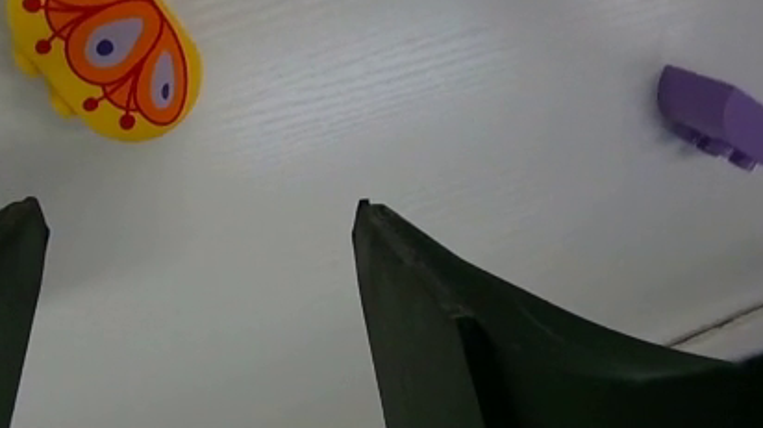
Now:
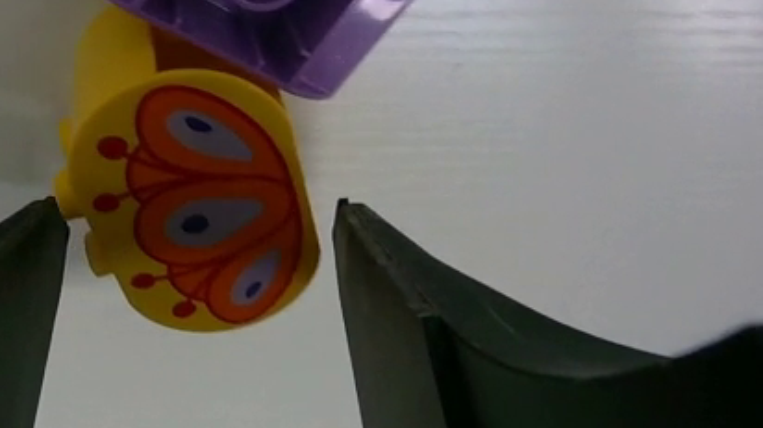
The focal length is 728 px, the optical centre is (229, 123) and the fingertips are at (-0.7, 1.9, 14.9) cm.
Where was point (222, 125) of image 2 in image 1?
out of view
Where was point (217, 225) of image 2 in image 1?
[119, 44]
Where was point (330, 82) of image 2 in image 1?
out of view
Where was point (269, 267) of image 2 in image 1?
[168, 69]
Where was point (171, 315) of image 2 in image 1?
[121, 130]
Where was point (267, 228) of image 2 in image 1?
[153, 37]
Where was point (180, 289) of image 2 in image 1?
[117, 104]
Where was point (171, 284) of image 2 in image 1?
[109, 101]
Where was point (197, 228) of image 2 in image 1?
[107, 50]
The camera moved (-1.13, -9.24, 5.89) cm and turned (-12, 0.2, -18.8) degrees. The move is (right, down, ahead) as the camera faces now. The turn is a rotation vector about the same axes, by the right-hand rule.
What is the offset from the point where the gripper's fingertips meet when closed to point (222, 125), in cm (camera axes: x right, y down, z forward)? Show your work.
Match in image 1: out of view, so can't triangulate
Depth ≈ 12.0 cm
Right of the camera = (x - centre x) * depth / focal length = (222 - 229) * 12.0 / 728 = -0.1 cm
Down from the camera = (y - centre y) * depth / focal length = (125 - 123) * 12.0 / 728 = 0.0 cm
From the fingertips = (right, down, depth) - fingertips = (-0.1, 0.0, 12.0) - (-0.7, 1.9, 14.9) = (0.6, -1.9, -2.9) cm
Would the fingertips close on that exact spot? no
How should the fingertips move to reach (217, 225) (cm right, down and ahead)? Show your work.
Match in image 1: (119, 44)
Lens distortion: small
Corrected for the turn = (119, 44) rotated by (12, -0.2, 18.8) degrees = (169, -148)
Shift in y = -148 - 225 = -373 px
Pixels from centre = -148 - 123 = -271 px
Depth = (focal length * move down - pixels from centre * move ahead) / shift = (728 * (-9.24) - (-271) * 5.89) / (-373) = (-6726.72 - (-1596.19)) / (-373) = -5130.53 / (-373) = 13.8 cm
Right of the camera = (x - centre x) * depth / focal length = (217 - 229) * 13.8 / 728 = -0.2 cm
Down from the camera = (y - centre y) * depth / focal length = (225 - 123) * 13.8 / 728 = 1.9 cm
From the fingertips = (right, down, depth) - fingertips = (-0.2, 1.9, 13.8) - (-0.7, 1.9, 14.9) = (0.5, 0.0, -1.1) cm
Would the fingertips close on that exact spot? yes
